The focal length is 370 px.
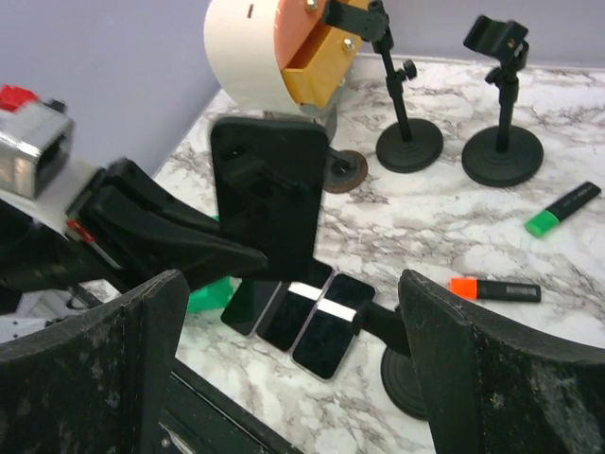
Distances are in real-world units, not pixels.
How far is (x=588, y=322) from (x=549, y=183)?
0.200 metres

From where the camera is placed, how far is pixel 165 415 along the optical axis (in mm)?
563

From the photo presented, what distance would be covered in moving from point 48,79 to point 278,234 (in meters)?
0.684

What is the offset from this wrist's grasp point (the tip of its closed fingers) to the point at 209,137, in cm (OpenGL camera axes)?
(-4.9, 7.2, -6.2)

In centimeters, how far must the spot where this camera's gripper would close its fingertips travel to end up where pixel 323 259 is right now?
45.0

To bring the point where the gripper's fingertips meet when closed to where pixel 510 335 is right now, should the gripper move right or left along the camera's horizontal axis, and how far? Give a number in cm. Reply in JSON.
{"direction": "right", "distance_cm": 5.0}

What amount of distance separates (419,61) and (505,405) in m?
0.788

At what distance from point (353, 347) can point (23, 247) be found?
0.396m

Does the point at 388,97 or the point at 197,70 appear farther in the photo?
the point at 197,70

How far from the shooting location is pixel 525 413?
6.2cm

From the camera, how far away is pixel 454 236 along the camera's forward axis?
1.763 feet

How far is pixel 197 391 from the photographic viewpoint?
56.6 centimetres

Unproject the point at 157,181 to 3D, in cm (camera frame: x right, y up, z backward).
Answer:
(-34.2, 11.2, -85.2)

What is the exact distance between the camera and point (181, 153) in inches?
34.25

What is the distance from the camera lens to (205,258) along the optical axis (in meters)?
0.273

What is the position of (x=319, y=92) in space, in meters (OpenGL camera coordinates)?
(0.024, 0.226, -0.607)

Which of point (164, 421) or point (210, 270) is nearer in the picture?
point (210, 270)

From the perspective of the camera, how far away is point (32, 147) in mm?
192

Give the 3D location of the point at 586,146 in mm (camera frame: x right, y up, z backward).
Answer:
(409, 122, -533)

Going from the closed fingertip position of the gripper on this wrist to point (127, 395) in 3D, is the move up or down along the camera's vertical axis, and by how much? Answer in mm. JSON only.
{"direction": "down", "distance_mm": 25}

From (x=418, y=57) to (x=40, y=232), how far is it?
2.390 feet

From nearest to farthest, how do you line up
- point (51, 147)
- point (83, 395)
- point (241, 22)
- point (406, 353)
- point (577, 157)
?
point (83, 395), point (51, 147), point (406, 353), point (577, 157), point (241, 22)

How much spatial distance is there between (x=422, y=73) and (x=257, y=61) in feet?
1.085

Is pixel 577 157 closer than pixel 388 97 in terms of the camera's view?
Yes

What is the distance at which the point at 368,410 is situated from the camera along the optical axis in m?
0.468

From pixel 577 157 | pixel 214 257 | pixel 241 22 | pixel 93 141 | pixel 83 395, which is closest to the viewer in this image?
pixel 83 395

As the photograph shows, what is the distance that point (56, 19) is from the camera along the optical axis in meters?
0.667
